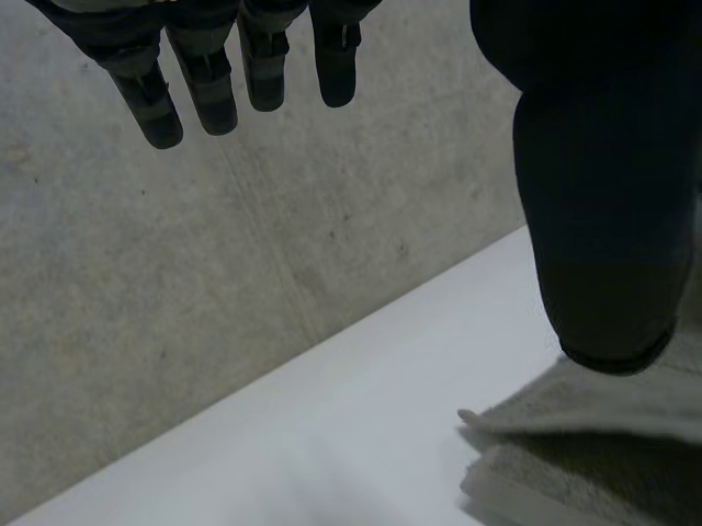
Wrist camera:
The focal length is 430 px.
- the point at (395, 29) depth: 77.2 cm
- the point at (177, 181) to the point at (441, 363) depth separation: 13.6 cm
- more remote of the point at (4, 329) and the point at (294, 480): the point at (4, 329)
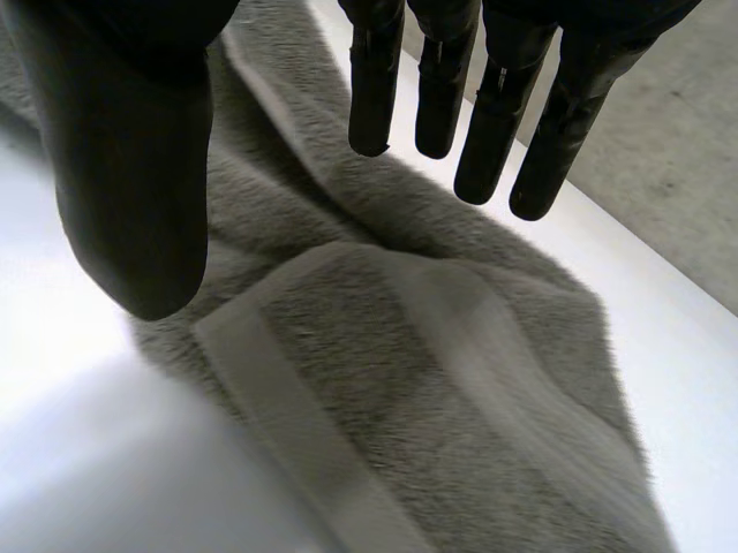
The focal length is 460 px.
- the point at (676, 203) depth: 61.9 cm
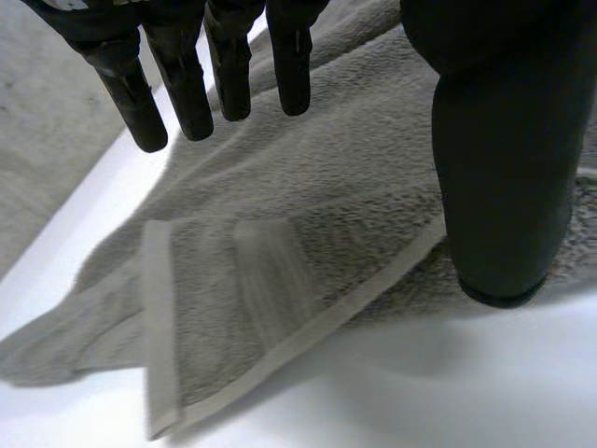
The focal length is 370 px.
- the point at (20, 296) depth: 48.3 cm
